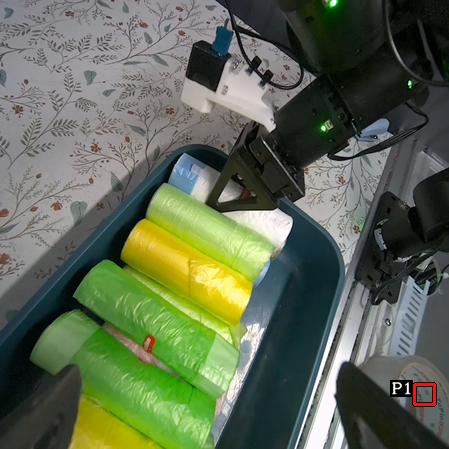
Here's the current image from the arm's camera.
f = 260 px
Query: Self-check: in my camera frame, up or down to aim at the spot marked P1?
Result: down
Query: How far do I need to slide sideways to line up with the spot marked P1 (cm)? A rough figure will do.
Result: right by 28
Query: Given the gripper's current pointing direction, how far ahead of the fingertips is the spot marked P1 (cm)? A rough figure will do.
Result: 14
